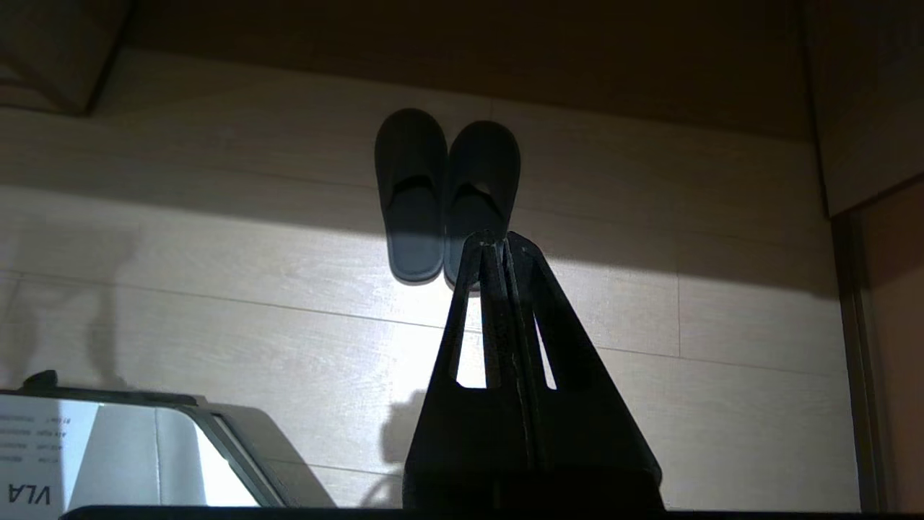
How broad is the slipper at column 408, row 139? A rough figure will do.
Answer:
9 cm, roughly.
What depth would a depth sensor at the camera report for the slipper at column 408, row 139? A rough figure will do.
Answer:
Its depth is about 68 cm.
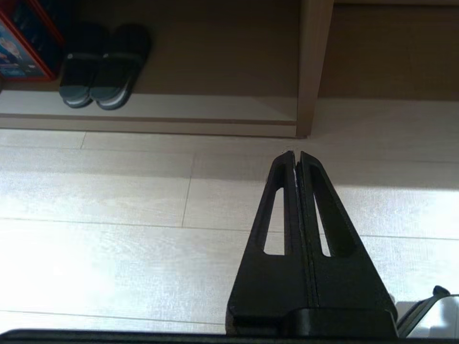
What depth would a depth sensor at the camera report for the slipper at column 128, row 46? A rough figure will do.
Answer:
Its depth is about 82 cm.
